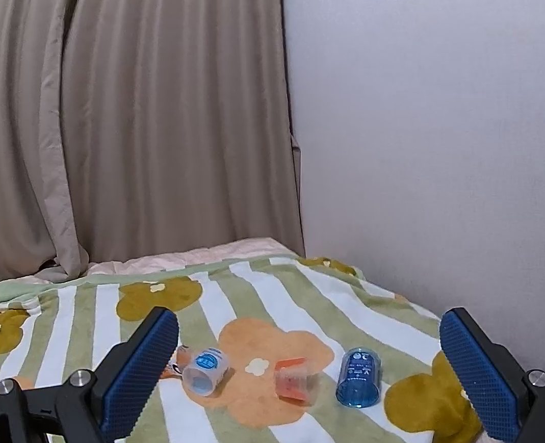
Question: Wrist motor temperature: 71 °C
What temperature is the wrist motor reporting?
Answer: 71 °C

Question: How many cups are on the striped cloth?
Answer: Three cups

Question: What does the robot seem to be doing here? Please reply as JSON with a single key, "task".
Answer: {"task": "handling or arranging cups on a table"}

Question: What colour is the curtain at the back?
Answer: The curtain is a greyish brown.

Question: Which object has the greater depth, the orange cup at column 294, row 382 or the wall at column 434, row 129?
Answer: the wall

